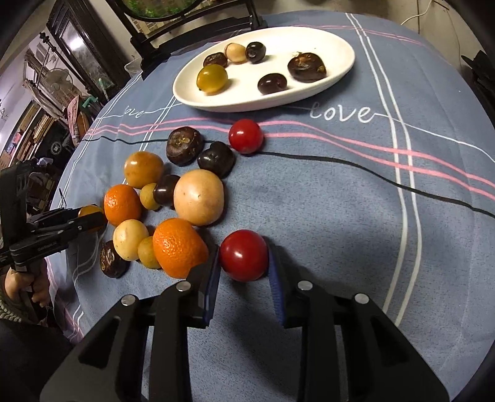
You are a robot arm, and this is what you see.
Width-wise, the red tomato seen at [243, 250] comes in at 1.1 inches.
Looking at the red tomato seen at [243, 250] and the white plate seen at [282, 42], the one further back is the white plate.
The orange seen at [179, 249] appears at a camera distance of 4.5 inches.
